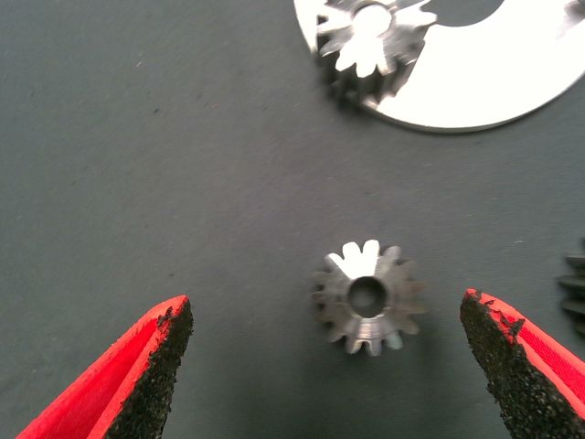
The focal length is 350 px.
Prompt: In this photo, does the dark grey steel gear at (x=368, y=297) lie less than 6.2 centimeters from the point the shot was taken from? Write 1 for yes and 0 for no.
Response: 0

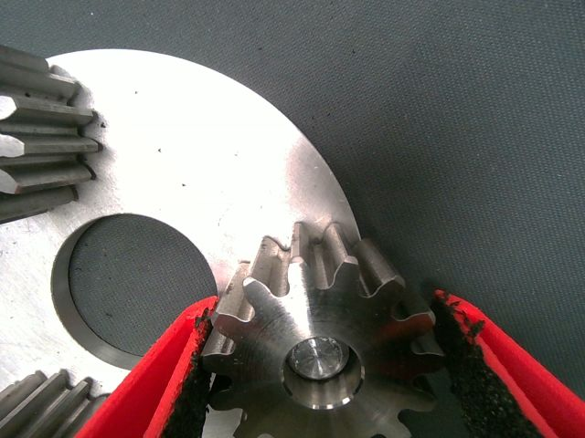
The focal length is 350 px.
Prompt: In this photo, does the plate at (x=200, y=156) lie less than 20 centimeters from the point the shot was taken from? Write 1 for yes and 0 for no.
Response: 1

